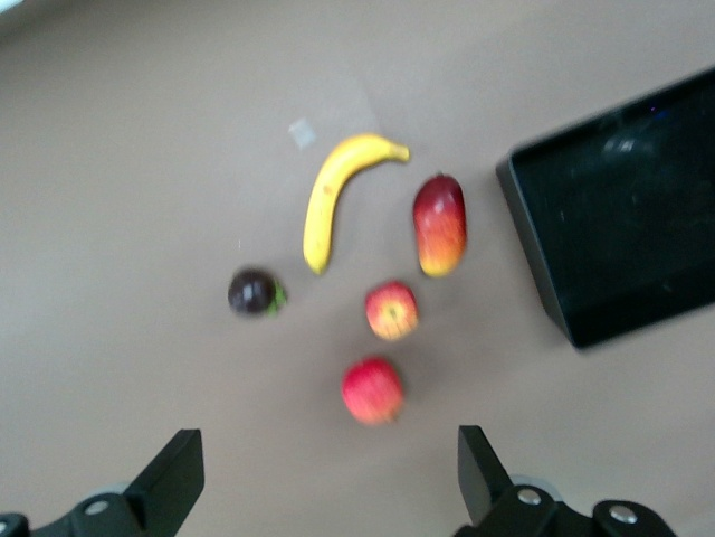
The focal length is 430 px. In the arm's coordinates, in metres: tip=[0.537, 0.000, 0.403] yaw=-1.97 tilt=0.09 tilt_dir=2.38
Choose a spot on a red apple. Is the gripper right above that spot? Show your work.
Red apple: at (373, 397)
Going straight down, the gripper lands at: (362, 267)
Error right in the image ~ 0.012 m
Error up in the image ~ -0.154 m
Image right, in the arm's axes = (cos(yaw), sin(yaw)) = (cos(-1.97), sin(-1.97)) = (-0.389, -0.921)
Image up, in the arm's axes = (-sin(yaw), cos(yaw)) = (0.921, -0.389)
Move = error right * image right + error up * image up = 0.012 * (-0.389, -0.921) + (-0.154) * (0.921, -0.389) = (-0.147, 0.049) m
New position = tip + move = (0.537, 0.000) + (-0.147, 0.049) = (0.390, 0.049) m
Length of the move = sqrt((-0.147)**2 + 0.049**2) = 0.155 m
Lined up (within 0.02 m)? 0.155 >= 0.02, so no
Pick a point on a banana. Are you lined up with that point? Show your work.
Banana: at (359, 151)
Going straight down, the gripper lands at: (362, 267)
Error right in the image ~ 0.000 m
Error up in the image ~ 0.144 m
Image right, in the arm's axes = (cos(yaw), sin(yaw)) = (cos(-1.97), sin(-1.97)) = (-0.389, -0.921)
Image up, in the arm's axes = (-sin(yaw), cos(yaw)) = (0.921, -0.389)
Move = error right * image right + error up * image up = 0.000 * (-0.389, -0.921) + 0.144 * (0.921, -0.389) = (0.133, -0.056) m
New position = tip + move = (0.537, 0.000) + (0.133, -0.056) = (0.670, -0.056) m
Length of the move = sqrt(0.133**2 + (-0.056)**2) = 0.144 m
Lined up (within 0.02 m)? 0.144 >= 0.02, so no
